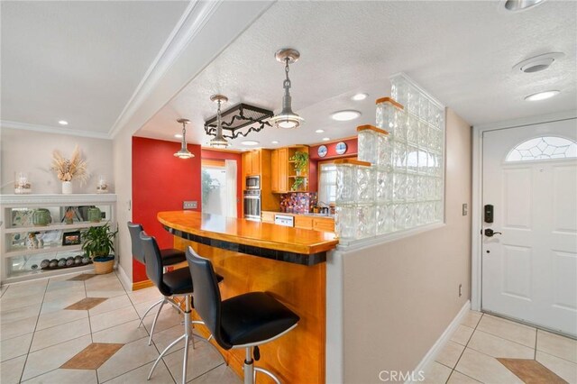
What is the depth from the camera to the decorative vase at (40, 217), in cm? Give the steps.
Opposite edges: (32, 217), (51, 217)
Physical size parallel to the image plane ≈ 30.2 cm
Size in the image = 51 − 32 = 19 px
Focal length ≈ 250 px
Distance = focal length × physical size / size in the image = 250 × 30.2 / 19 = 397.4 cm
